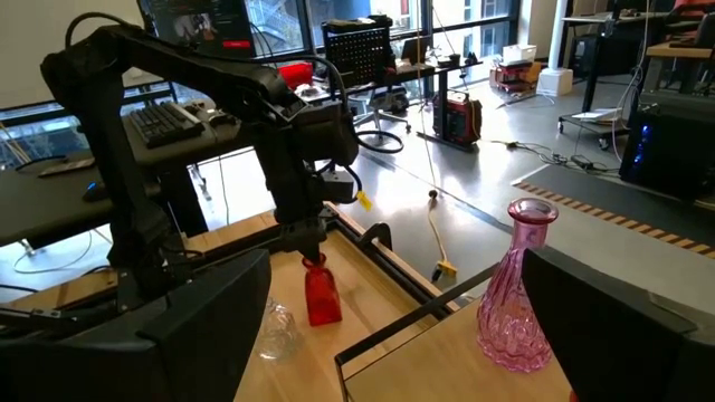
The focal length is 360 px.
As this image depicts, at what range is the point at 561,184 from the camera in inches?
101.38

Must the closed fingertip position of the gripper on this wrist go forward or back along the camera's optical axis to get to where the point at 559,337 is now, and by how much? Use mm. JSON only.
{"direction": "back", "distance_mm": 19}

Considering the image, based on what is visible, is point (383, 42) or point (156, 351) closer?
point (156, 351)

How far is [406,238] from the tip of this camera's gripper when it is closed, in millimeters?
2147

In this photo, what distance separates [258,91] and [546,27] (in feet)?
17.20

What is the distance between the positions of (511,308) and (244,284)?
26.3 cm

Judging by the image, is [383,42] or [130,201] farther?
[383,42]

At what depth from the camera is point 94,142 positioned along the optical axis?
1.651 ft

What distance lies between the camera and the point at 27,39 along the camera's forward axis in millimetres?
2455

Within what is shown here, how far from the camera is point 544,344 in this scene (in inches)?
11.90

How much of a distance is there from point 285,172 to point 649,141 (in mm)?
2791

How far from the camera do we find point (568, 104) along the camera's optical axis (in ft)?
13.40

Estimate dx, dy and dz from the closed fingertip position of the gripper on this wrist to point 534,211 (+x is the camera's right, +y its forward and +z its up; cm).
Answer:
(11.2, 15.2, 1.0)

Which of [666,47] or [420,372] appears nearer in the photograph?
[420,372]

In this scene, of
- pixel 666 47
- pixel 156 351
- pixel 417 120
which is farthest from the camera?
pixel 417 120

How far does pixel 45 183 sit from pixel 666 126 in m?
3.13

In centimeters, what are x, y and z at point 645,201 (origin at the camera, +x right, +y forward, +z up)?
(178.5, 228.4, -1.1)

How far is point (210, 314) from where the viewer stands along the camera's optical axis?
72mm

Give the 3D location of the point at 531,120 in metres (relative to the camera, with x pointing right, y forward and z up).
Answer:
(1.743, 3.780, 0.836)

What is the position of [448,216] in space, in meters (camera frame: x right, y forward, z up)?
(0.552, 2.391, -0.107)

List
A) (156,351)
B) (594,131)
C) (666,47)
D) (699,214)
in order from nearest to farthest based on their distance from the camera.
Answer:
1. (156,351)
2. (699,214)
3. (666,47)
4. (594,131)

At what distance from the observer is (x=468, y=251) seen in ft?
6.71

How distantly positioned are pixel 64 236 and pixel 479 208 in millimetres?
2165

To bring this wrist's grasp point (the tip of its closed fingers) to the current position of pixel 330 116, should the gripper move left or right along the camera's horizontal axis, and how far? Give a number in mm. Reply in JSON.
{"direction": "left", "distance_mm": 51}

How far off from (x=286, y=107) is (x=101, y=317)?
1.663 ft

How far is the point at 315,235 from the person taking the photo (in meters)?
0.45

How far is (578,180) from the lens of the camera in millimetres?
2613
